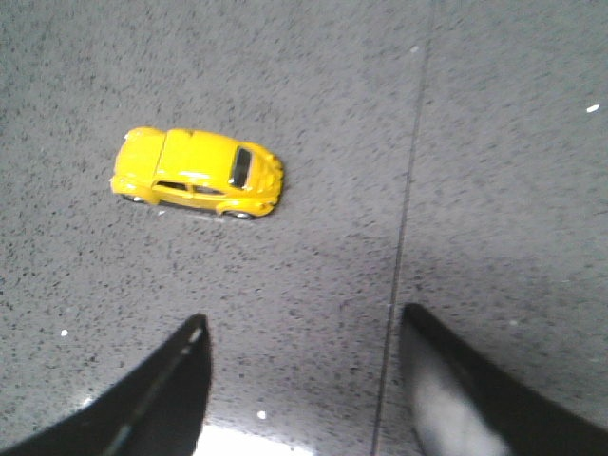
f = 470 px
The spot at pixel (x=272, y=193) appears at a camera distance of 28.9cm.
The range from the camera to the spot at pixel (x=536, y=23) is 33.6cm.
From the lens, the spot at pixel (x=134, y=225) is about 30.1cm away.
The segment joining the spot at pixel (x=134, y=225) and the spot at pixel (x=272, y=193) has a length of 9.2cm.
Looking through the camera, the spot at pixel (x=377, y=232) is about 29.0cm away.
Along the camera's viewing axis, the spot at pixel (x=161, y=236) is 29.8cm out.
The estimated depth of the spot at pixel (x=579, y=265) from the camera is 27.6cm.
